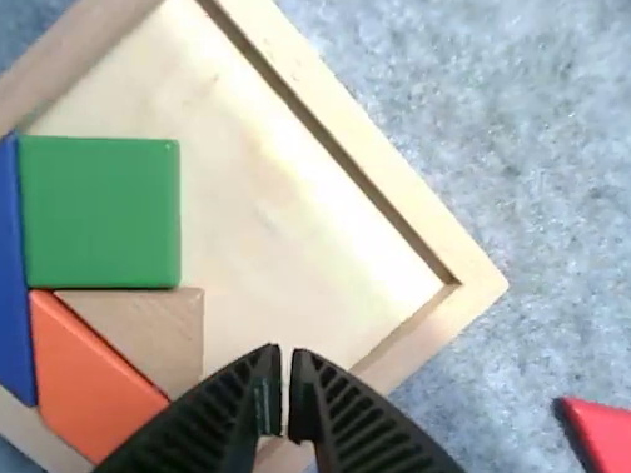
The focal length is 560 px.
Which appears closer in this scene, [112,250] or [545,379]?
[112,250]

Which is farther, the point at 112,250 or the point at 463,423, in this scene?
the point at 463,423

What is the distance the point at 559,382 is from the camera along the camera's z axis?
164mm

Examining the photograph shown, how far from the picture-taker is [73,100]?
0.446 feet

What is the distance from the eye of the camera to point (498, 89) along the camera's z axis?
14.8cm

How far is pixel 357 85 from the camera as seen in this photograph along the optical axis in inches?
5.68

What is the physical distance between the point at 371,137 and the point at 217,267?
0.05 meters

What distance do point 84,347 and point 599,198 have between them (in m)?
0.14

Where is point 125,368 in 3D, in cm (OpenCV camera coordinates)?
(-4.8, 3.3, 14.3)

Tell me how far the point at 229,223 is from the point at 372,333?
0.05 metres

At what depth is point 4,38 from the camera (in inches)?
5.32

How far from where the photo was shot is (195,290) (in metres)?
0.14

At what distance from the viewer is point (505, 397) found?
0.16 m

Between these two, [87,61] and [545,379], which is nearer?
[87,61]

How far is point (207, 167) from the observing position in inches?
5.56

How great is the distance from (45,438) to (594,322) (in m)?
0.15

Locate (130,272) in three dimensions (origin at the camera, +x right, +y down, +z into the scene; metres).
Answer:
(-0.044, 0.009, 0.136)

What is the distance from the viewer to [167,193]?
133mm

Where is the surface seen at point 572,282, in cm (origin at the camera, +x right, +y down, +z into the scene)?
(7.3, 1.3, 15.9)

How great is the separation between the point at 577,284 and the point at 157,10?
5.18 inches

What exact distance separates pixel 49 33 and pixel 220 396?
0.290 feet
